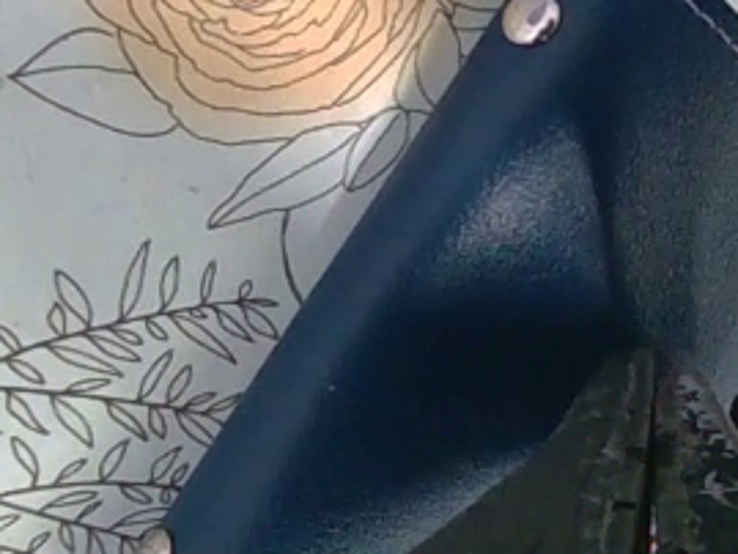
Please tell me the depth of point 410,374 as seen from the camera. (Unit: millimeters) 138 mm or so.
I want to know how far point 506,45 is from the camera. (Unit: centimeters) That's 13.4 cm.
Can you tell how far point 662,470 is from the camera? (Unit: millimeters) It's about 102 mm away.
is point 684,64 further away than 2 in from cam yes
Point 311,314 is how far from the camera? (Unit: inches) It's roughly 5.5 in from the lens.
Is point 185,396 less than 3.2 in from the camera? no
